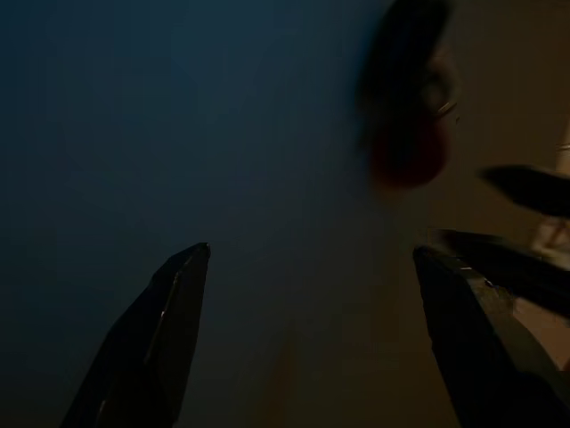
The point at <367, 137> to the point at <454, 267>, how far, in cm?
13.5 cm.
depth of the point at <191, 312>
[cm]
9.1 cm.
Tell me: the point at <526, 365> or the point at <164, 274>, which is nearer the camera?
The point at <526, 365>.
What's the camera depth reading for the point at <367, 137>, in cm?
20.7 cm.
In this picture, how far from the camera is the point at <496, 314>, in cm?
7.1 cm.
